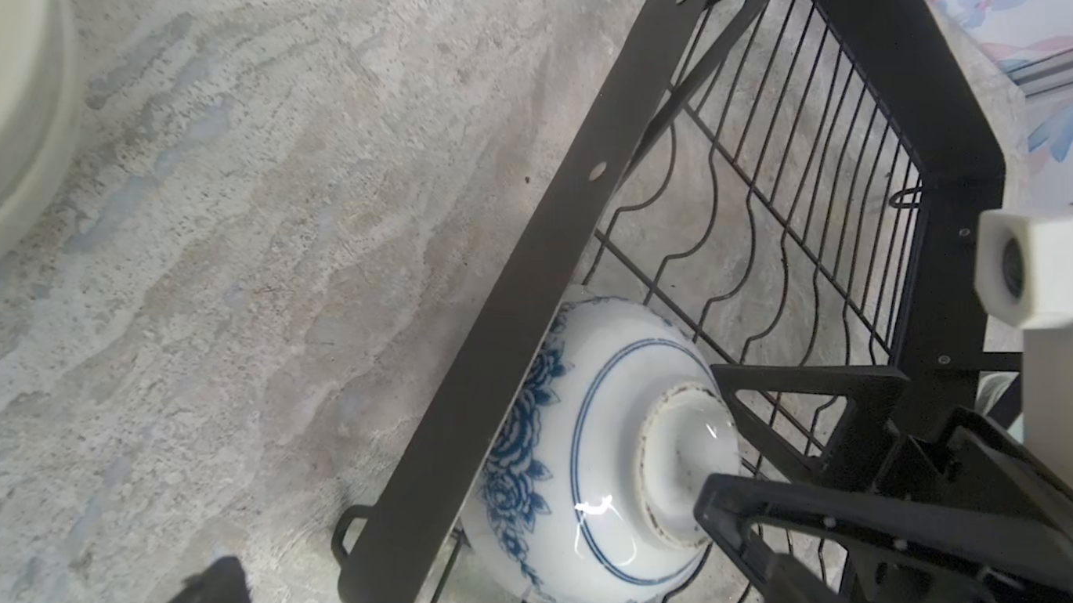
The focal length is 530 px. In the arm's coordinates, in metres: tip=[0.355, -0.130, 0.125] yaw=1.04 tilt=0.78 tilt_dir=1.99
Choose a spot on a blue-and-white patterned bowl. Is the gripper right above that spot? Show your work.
Blue-and-white patterned bowl: pixel (578, 525)
Where the gripper would land: (345, 473)
Error right in the image ≈ 0.050 m
Error up in the image ≈ -0.009 m
Image right, in the arm's axes = (cos(yaw), sin(yaw)) = (cos(1.04), sin(1.04)) = (0.506, 0.862)
Image up, in the arm's axes = (-sin(yaw), cos(yaw)) = (-0.862, 0.506)
Move = error right × image right + error up × image up = 0.050 × (0.506, 0.862) + (-0.009) × (-0.862, 0.506) = (0.033, 0.039) m
New position = tip + move = (0.355, -0.130) + (0.033, 0.039) = (0.388, -0.091) m
Length of the move = √(0.033² + 0.039²) = 0.051 m
Lined up (within 0.02 m)? 0.051 ≥ 0.02, so no
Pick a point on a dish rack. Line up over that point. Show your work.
Dish rack: pixel (777, 179)
Where the gripper would land: (345, 473)
Error right in the image ≈ 0.267 m
Error up in the image ≈ 0.144 m
Image right, in the arm's axes = (cos(yaw), sin(yaw)) = (cos(1.04), sin(1.04)) = (0.506, 0.862)
Image up, in the arm's axes = (-sin(yaw), cos(yaw)) = (-0.862, 0.506)
Move = error right × image right + error up × image up = 0.267 × (0.506, 0.862) + 0.144 × (-0.862, 0.506) = (0.011, 0.303) m
New position = tip + move = (0.355, -0.130) + (0.011, 0.303) = (0.366, 0.173) m
Length of the move = √(0.011² + 0.303²) = 0.303 m
Already lined up (within 0.02 m)? 0.303 ≥ 0.02, so no
